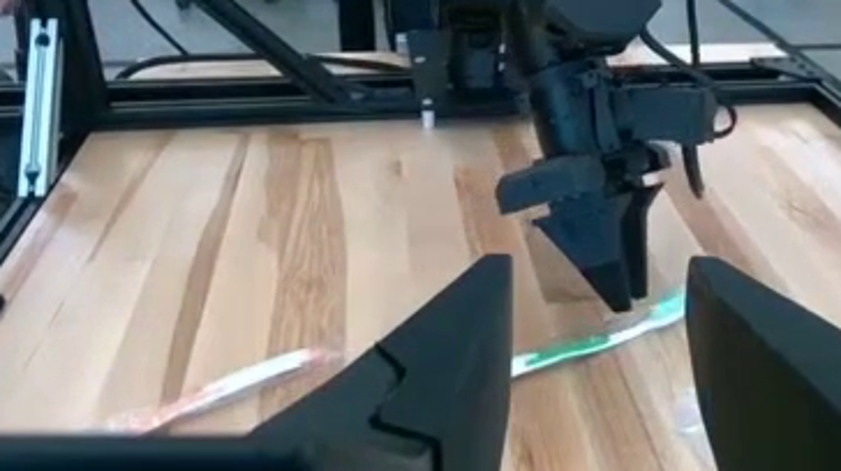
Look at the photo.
Q1. Estimate the sideways and vertical offset of the plastic-wrapped toothbrush @ <664, 315> from the gripper's line of sight.
Options: 7.8 cm left and 21.6 cm down | 7.8 cm right and 21.6 cm up | 7.8 cm left and 21.6 cm up | 7.8 cm right and 21.6 cm down
A1. 7.8 cm right and 21.6 cm down

Q2. What is the forward (approach-axis) distance from the jaw tips to the plastic-wrapped toothbrush @ <664, 315>?
Options: 339.2 cm | 72.1 cm | 33.2 cm | 156.4 cm
A2. 33.2 cm

